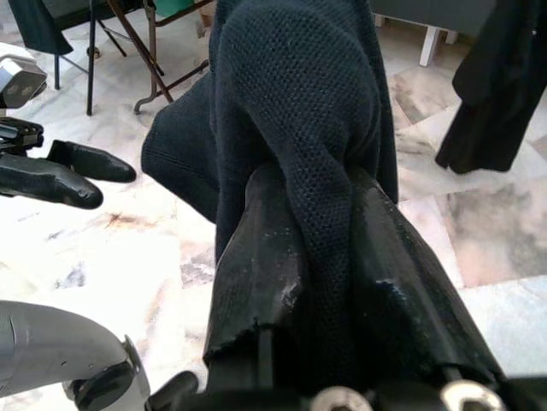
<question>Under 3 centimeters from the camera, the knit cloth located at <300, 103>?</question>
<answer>no</answer>
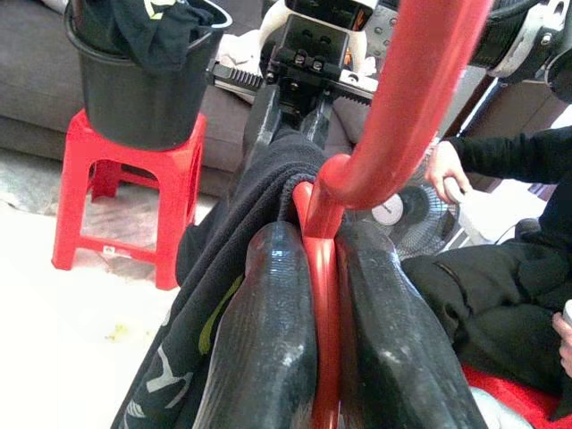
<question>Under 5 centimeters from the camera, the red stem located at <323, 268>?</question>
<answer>no</answer>
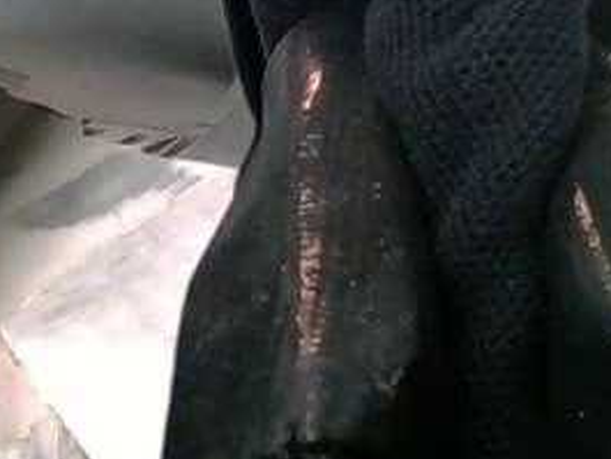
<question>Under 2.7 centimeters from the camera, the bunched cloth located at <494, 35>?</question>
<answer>no</answer>
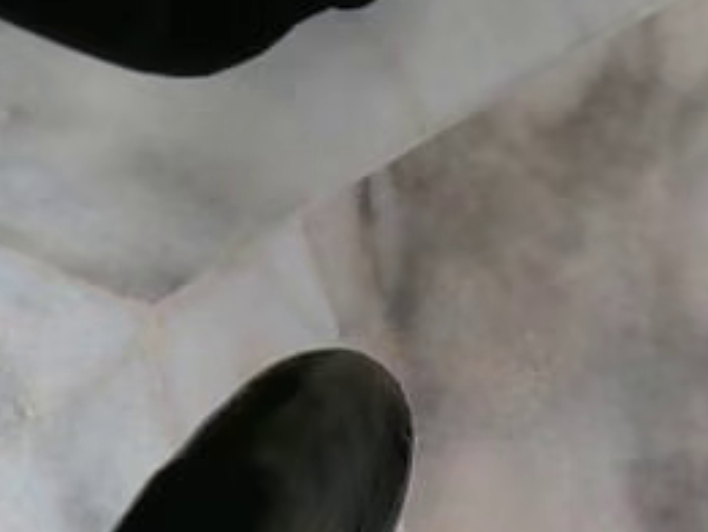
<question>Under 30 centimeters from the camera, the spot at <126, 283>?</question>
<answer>no</answer>
